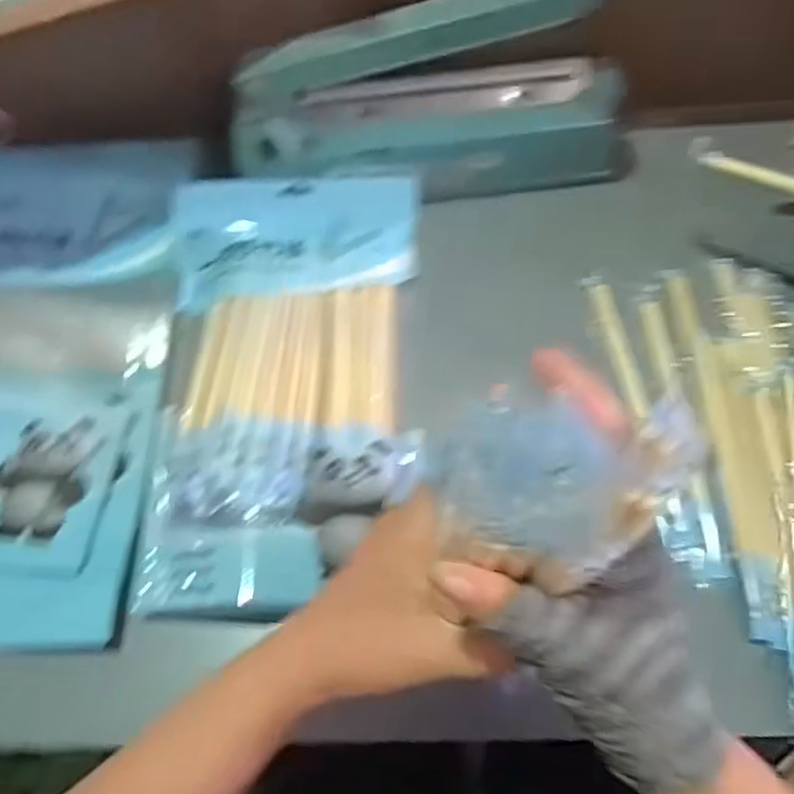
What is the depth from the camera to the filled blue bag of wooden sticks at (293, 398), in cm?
49.0
